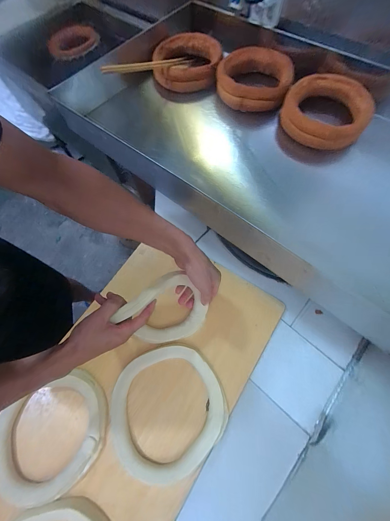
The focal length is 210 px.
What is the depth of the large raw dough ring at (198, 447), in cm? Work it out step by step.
Opposite edges: (168, 345), (168, 485)
True size: about 28.9 cm
Size in the image = 485 - 345 = 140 px
Distance = focal length * true size / size in the image = 210 * 28.9 / 140 = 43.4 cm
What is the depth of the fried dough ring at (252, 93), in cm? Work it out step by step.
Opposite edges: (216, 77), (293, 77)
True size: about 24.5 cm
Size in the image = 293 - 216 = 77 px
Distance = focal length * true size / size in the image = 210 * 24.5 / 77 = 66.8 cm
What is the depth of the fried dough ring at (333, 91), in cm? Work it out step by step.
Opposite edges: (279, 111), (374, 111)
True size: about 26.3 cm
Size in the image = 374 - 279 = 95 px
Distance = focal length * true size / size in the image = 210 * 26.3 / 95 = 58.1 cm
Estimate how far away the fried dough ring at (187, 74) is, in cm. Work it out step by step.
Opposite edges: (151, 57), (222, 57)
True size: about 23.8 cm
Size in the image = 222 - 151 = 71 px
Distance = focal length * true size / size in the image = 210 * 23.8 / 71 = 70.4 cm
